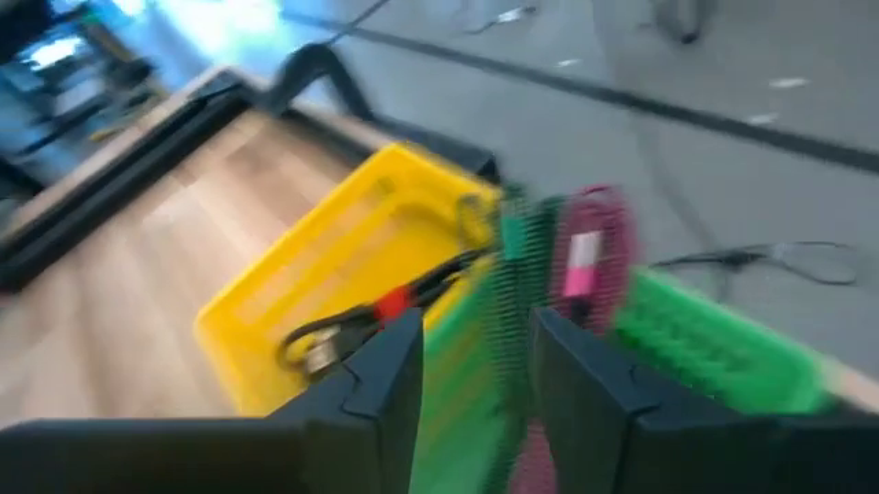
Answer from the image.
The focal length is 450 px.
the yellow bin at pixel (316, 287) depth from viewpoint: 27 centimeters
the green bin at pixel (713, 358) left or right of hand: right
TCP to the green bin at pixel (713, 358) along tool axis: 5 centimeters
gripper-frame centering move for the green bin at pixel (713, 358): 9 centimeters to the right / 4 centimeters down
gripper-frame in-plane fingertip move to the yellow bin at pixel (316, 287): 8 centimeters to the left / 6 centimeters down
